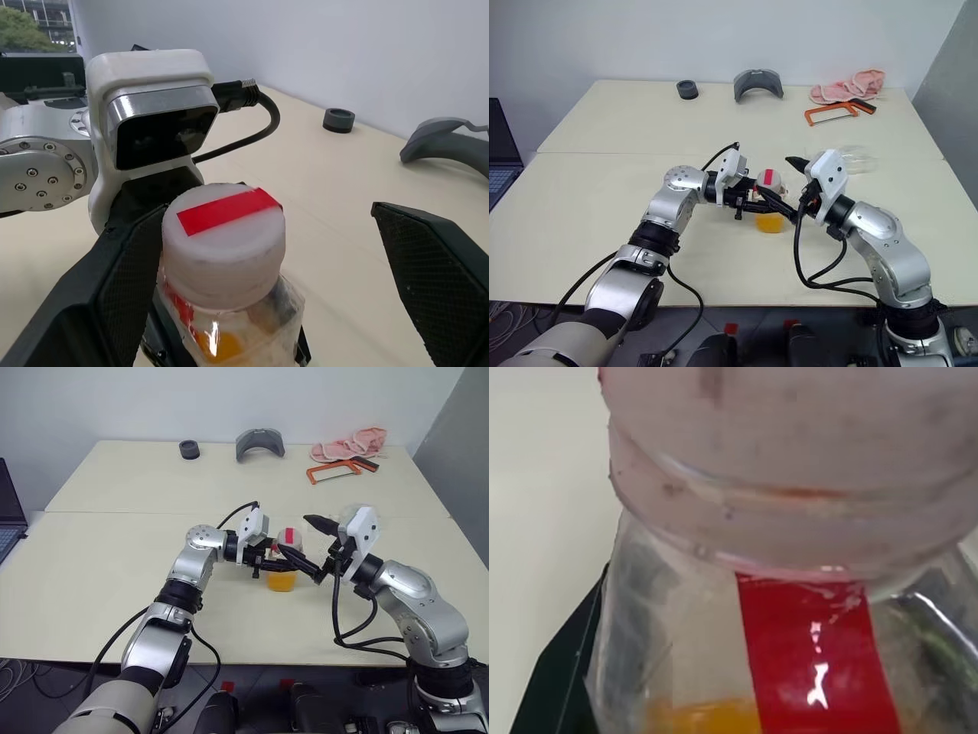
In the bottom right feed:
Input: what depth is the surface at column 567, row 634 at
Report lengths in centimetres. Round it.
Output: 7 centimetres
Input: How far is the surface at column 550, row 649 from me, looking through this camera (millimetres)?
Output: 69 millimetres
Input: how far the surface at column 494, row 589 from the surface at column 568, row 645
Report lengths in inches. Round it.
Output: 8 inches
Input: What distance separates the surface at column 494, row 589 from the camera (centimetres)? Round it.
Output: 26 centimetres
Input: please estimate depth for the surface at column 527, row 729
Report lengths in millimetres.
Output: 60 millimetres
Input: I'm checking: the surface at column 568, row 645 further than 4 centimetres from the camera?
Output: yes
